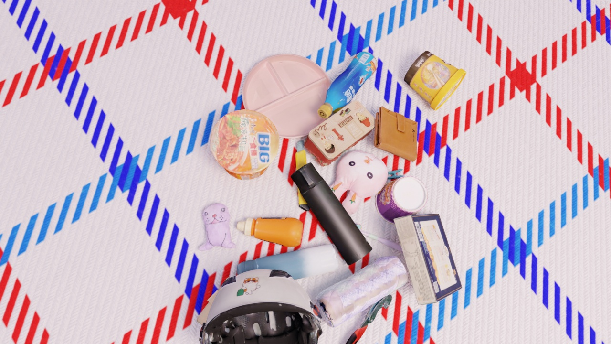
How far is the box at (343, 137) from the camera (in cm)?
106.4
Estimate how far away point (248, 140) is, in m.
0.95
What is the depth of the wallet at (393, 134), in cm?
106.9
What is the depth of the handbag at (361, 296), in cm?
93.7
